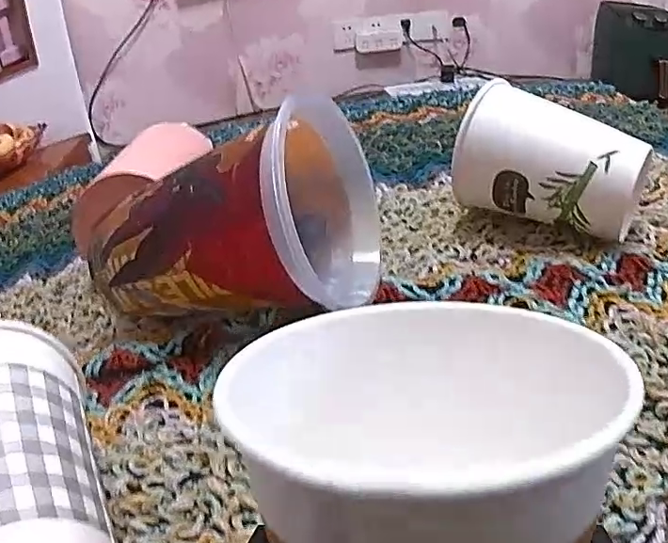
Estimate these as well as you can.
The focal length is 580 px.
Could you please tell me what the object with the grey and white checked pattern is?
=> A cup.
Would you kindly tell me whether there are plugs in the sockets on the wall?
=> Yes, there are.
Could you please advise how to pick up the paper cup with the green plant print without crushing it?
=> Grip its sides gently.
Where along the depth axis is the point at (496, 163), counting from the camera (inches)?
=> 10.2 in
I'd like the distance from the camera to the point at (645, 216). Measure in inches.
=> 11.2 in
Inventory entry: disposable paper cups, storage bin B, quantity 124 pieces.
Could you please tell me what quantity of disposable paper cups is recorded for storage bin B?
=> The recorded quantity is 124 pieces.
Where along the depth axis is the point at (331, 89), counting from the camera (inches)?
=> 64.3 in
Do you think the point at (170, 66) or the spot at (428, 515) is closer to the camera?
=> The spot at (428, 515)
